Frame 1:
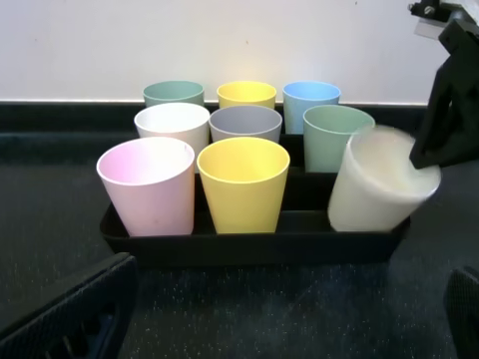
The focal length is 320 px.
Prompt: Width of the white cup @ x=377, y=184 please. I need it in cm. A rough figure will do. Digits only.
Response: 7

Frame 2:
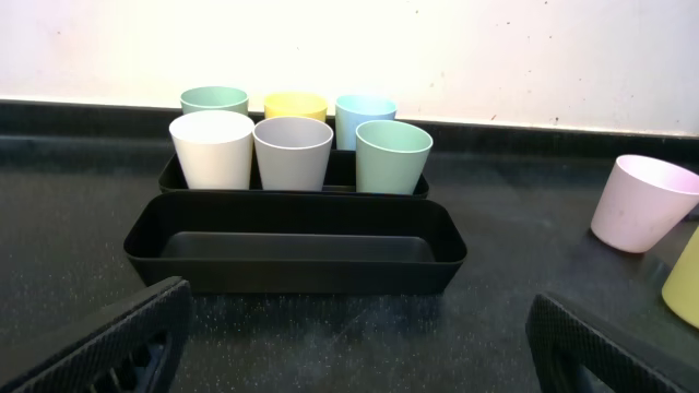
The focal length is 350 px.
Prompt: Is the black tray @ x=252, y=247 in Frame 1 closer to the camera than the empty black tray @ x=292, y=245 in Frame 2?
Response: yes

